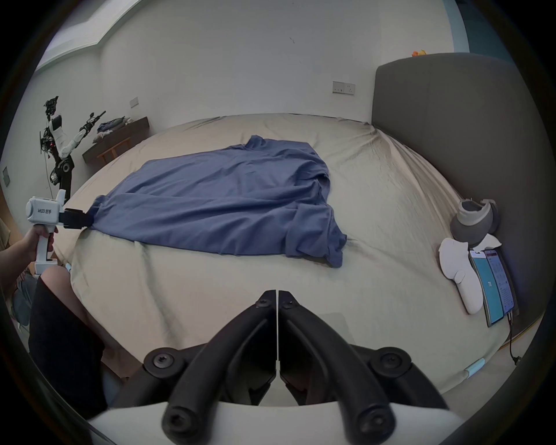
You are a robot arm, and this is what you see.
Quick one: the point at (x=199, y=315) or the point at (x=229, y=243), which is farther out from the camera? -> The point at (x=229, y=243).
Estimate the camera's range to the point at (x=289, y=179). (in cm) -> Approximately 30.6 cm.
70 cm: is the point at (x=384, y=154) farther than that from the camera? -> No.
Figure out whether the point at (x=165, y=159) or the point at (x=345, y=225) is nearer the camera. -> The point at (x=345, y=225).
